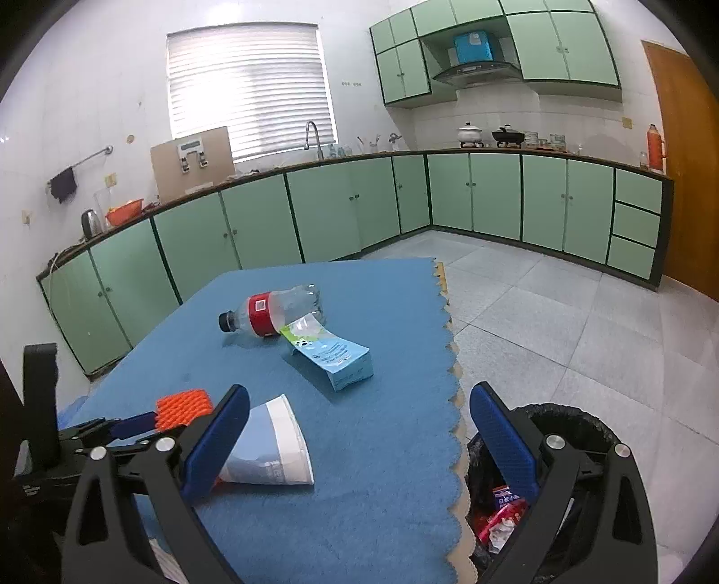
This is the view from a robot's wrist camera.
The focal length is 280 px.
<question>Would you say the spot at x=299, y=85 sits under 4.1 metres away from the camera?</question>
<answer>Yep.</answer>
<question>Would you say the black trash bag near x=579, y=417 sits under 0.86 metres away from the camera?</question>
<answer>Yep.</answer>
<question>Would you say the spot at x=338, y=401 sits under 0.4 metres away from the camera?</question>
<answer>Yep.</answer>
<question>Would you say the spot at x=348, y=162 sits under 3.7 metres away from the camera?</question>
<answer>Yep.</answer>
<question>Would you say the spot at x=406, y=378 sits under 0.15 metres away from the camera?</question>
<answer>Nope.</answer>
